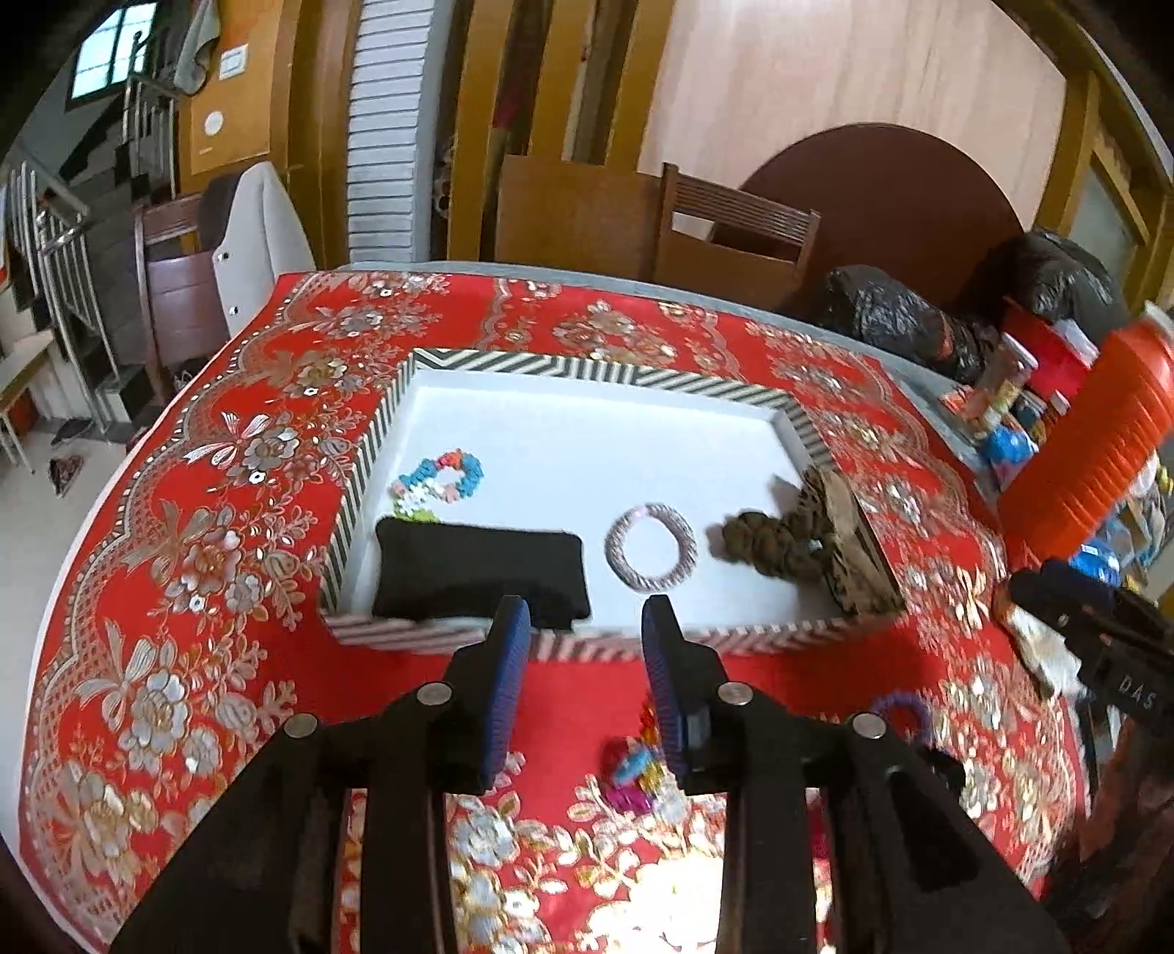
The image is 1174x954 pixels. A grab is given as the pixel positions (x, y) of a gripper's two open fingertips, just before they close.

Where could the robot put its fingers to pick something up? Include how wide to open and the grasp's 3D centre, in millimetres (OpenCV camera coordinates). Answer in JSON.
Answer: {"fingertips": [[630, 717], [634, 844]], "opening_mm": 64, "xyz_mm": [20, 131, 176]}

